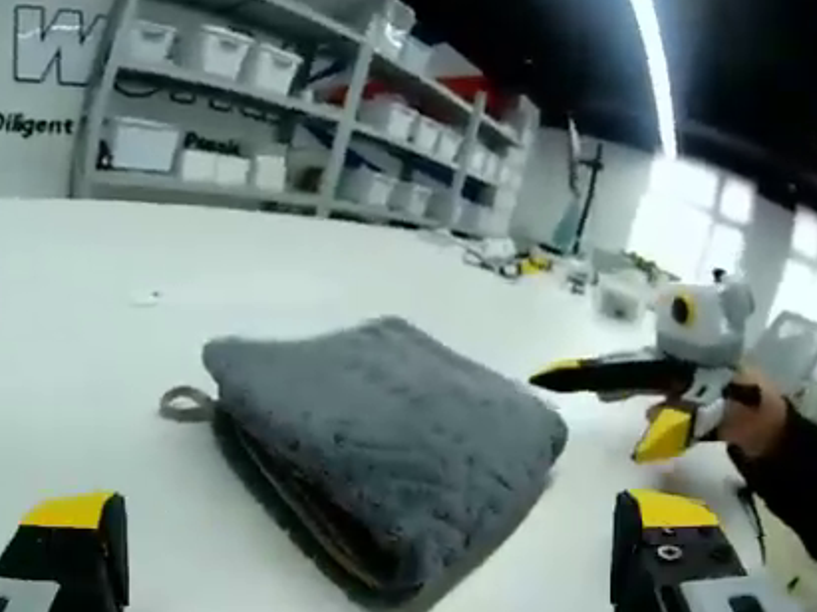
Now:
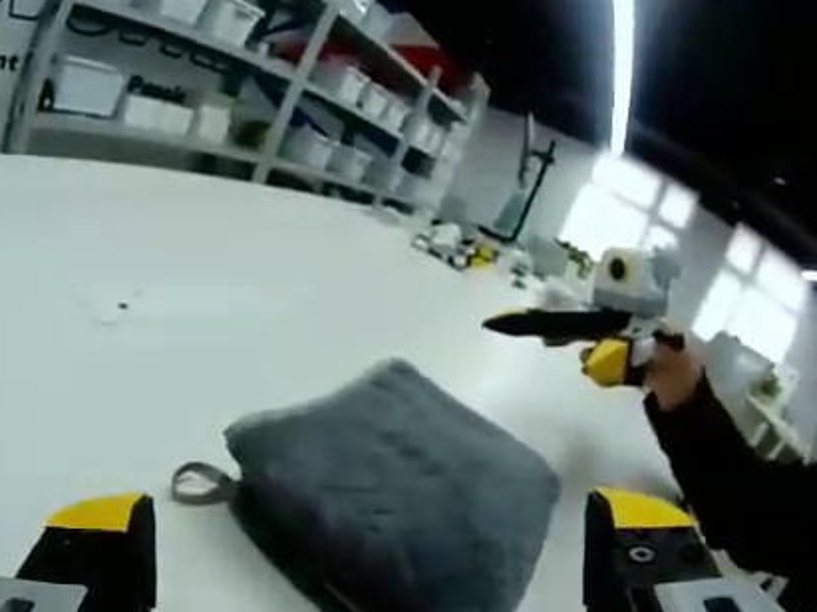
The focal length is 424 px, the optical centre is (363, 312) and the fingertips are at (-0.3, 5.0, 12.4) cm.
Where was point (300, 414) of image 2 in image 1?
[276, 347]
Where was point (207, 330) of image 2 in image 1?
[229, 313]
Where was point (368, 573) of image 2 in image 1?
[334, 485]
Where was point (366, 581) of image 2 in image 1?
[331, 493]
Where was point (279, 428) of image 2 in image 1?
[254, 355]
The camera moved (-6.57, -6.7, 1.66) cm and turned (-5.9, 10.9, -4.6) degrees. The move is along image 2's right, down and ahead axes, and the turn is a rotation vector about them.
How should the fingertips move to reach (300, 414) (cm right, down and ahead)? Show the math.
In image 1: (276, 347)
Lens distortion: small
With the camera's turn undone = (276, 347) rotated by (5.9, -10.9, 4.6) degrees = (187, 293)
Shift in y = 293 - 414 = -121 px
Pixels from centre = 293 - 312 = -19 px
Depth = (focal length · move down - pixels from centre · move ahead) / shift = (424 · (-6.7) - (-19) · 1.66) / (-121) = (-2840.8 - (-31.54)) / (-121) = -2809.26 / (-121) = 23.2 cm
Right of the camera ≈ -3.6 cm
Down from the camera ≈ 5.8 cm
Offset = (right, down, depth) - fingertips = (-3.6, 5.8, 23.2) - (-0.3, 5.0, 12.4) = (-3.3, 0.8, 10.8) cm
Between the fingers? no
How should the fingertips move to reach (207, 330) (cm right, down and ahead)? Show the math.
In image 1: (229, 313)
Lens distortion: small
With the camera's turn undone = (229, 313) rotated by (5.9, -10.9, 4.6) degrees = (134, 252)
Shift in y = 252 - 330 = -78 px
Pixels from centre = 252 - 312 = -60 px
Depth = (focal length · move down - pixels from centre · move ahead) / shift = (424 · (-6.7) - (-60) · 1.66) / (-78) = (-2840.8 - (-99.6)) / (-78) = -2741.2 / (-78) = 35.1 cm
Right of the camera ≈ -13.6 cm
Down from the camera ≈ 1.6 cm
Offset = (right, down, depth) - fingertips = (-13.6, 1.6, 35.1) - (-0.3, 5.0, 12.4) = (-13.3, -3.4, 22.7) cm
Between the fingers? no
